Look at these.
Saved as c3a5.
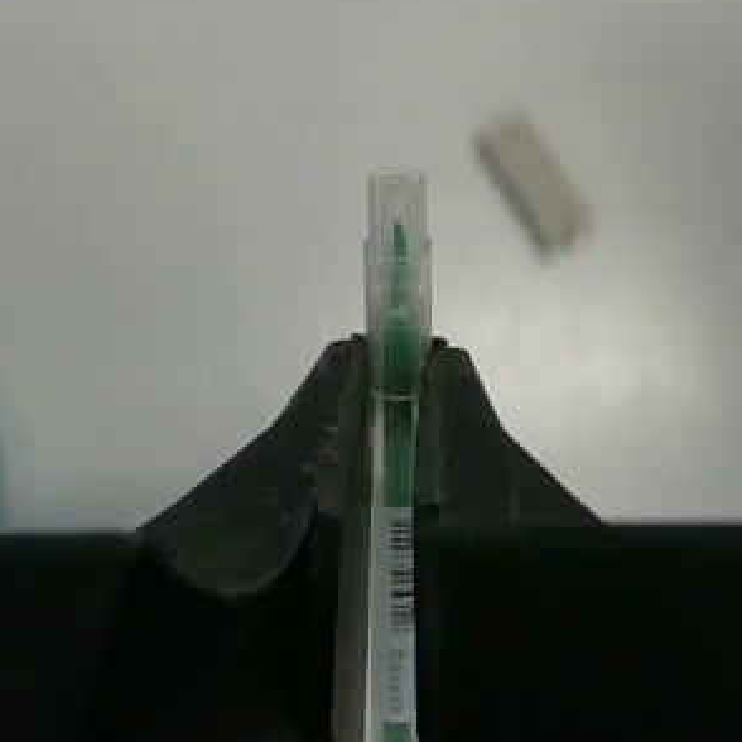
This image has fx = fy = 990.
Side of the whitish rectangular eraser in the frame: right.
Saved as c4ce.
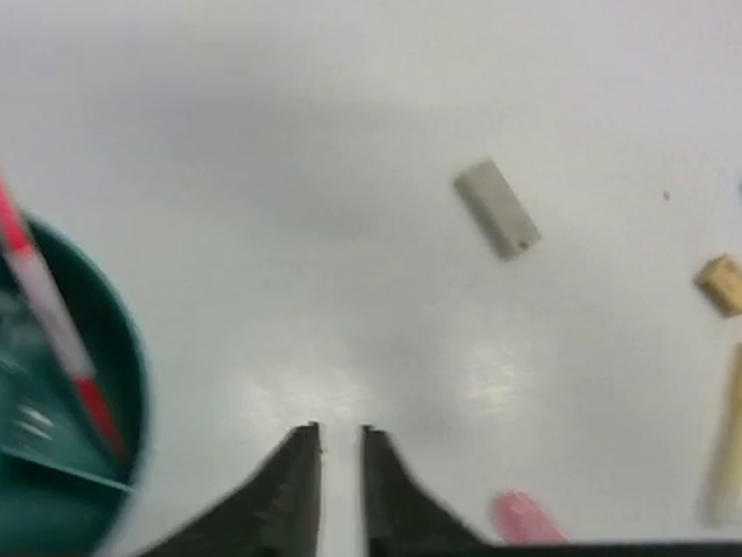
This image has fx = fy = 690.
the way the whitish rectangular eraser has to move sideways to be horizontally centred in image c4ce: left.
